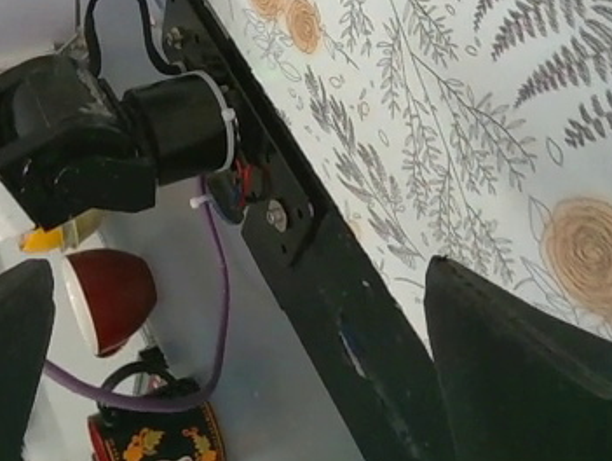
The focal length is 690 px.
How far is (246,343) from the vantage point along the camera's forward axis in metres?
0.540

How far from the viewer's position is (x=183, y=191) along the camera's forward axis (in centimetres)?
55.9

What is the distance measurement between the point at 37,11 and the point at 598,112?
24.15 inches

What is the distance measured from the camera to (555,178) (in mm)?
231

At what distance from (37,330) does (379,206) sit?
0.210 metres

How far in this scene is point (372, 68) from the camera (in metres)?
0.294

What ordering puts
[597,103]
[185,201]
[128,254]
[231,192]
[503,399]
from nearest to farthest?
[503,399] → [597,103] → [231,192] → [185,201] → [128,254]

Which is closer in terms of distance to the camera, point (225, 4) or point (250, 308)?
point (225, 4)

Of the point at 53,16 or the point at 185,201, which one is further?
the point at 53,16

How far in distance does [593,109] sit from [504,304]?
0.384 ft

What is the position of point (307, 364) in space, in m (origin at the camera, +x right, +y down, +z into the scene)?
(0.000, 0.086, 0.451)

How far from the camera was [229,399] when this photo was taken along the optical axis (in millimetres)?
627

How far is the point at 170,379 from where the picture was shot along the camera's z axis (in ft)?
2.344

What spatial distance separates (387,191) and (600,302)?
0.109 meters

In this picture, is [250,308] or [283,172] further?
[250,308]

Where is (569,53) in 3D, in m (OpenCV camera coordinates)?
(0.079, -0.053, 0.210)

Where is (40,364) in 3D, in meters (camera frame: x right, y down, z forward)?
(-0.054, 0.027, 0.137)

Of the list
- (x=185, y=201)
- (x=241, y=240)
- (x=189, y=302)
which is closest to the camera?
(x=241, y=240)

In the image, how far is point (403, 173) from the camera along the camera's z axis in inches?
11.78

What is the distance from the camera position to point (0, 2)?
24.99 inches

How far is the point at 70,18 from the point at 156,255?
0.879ft

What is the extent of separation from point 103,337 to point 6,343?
0.618m

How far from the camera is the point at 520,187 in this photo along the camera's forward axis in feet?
0.802
